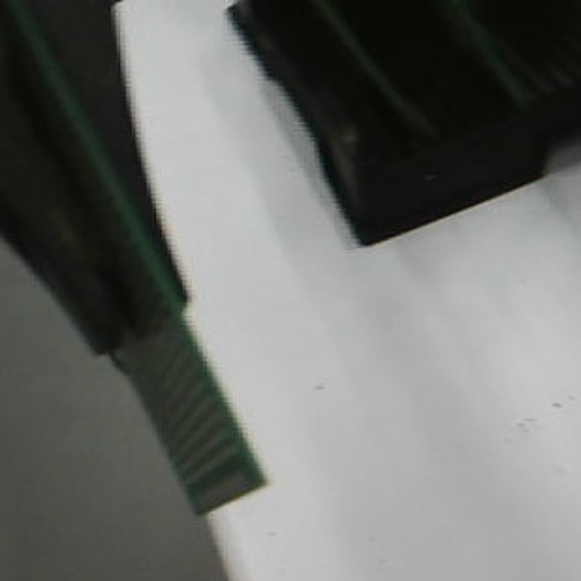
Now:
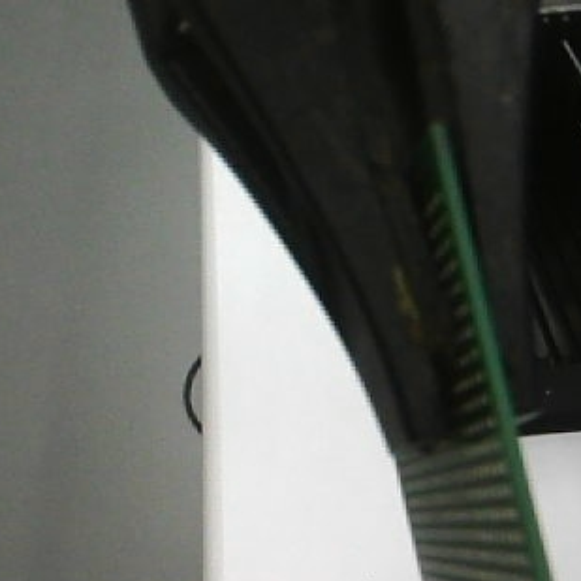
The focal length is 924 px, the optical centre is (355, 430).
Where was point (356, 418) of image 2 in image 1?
[264, 254]
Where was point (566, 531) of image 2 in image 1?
[476, 293]
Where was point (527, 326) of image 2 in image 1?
moved
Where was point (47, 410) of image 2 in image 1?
out of view
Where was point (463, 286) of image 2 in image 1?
moved
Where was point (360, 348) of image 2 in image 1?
moved
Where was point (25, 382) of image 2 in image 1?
out of view
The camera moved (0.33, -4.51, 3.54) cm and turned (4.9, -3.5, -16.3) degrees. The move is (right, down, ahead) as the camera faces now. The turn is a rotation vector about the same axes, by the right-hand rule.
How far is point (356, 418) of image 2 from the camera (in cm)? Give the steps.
In image 1: (264, 254)
Lens distortion: small
Corrected for the turn = (264, 254) rotated by (-4.9, 3.5, 16.3) degrees = (362, 324)
Shift in y = 324 − 418 = -94 px
Pixels from centre = 324 − 430 = -106 px
Depth = (focal length × move down − pixels from centre × move ahead) / shift = (924 × (-4.51) − (-106) × 3.54) / (-94) = (-4167.24 − (-375.24)) / (-94) = -3792 / (-94) = 40.3 cm
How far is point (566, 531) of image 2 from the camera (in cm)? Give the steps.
In image 1: (476, 293)
Lens distortion: small
Corrected for the turn = (476, 293) rotated by (-4.9, 3.5, 16.3) degrees = (555, 418)
Shift in y = 418 − 531 = -113 px
Pixels from centre = 418 − 430 = -12 px
Depth = (focal length × move down − pixels from centre × move ahead) / shift = (924 × (-4.51) − (-12) × 3.54) / (-113) = (-4167.24 − (-42.48)) / (-113) = -4124.76 / (-113) = 36.5 cm
